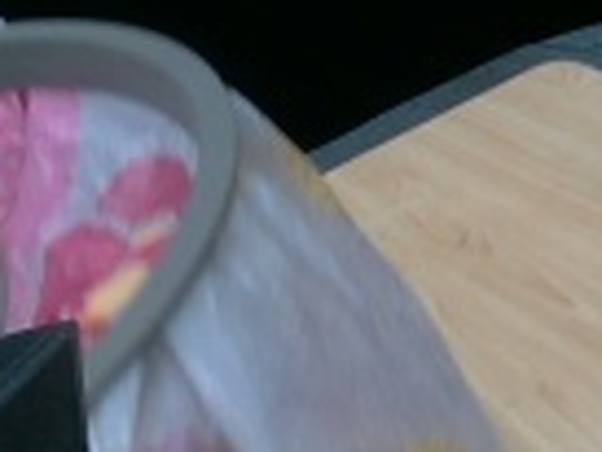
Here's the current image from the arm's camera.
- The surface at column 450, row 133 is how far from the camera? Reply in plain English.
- It's roughly 69.0 centimetres from the lens.
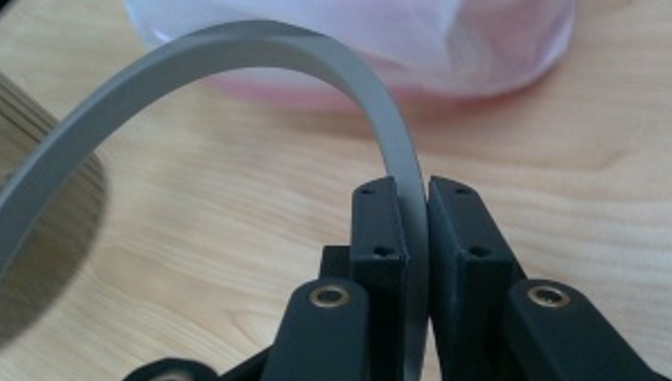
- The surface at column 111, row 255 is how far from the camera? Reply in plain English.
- It's roughly 30.7 centimetres from the lens.
